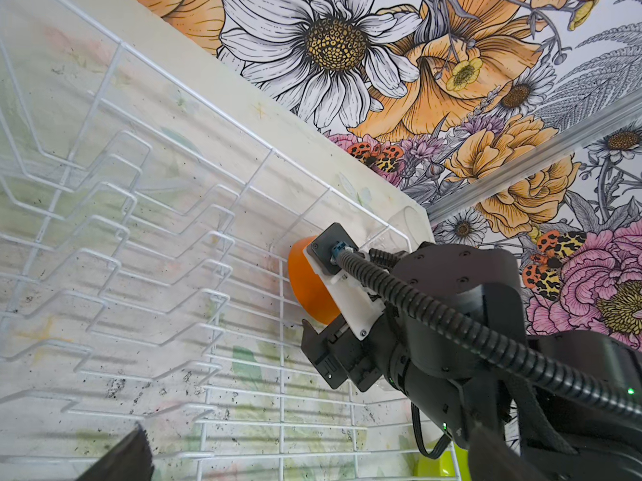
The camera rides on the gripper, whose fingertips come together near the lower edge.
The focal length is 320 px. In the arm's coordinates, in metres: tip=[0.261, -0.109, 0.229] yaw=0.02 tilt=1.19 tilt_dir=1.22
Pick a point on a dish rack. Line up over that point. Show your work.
Dish rack: at (84, 220)
Spot straight below the gripper: (97, 478)
Error right in the image: about -0.069 m
Error up in the image: about 0.181 m
Image right, in the arm's axes = (cos(yaw), sin(yaw)) = (cos(0.02), sin(0.02)) = (1.000, 0.020)
Image up, in the arm's axes = (-sin(yaw), cos(yaw)) = (-0.020, 1.000)
Move = error right * image right + error up * image up = -0.069 * (1.000, 0.020) + 0.181 * (-0.020, 1.000) = (-0.073, 0.180) m
Target = tip + move = (0.261, -0.109) + (-0.073, 0.180) = (0.188, 0.071) m
Distance to move = sqrt((-0.073)^2 + 0.180^2) = 0.194 m
Lined up before the move (within 0.02 m)? 0.194 >= 0.02, so no
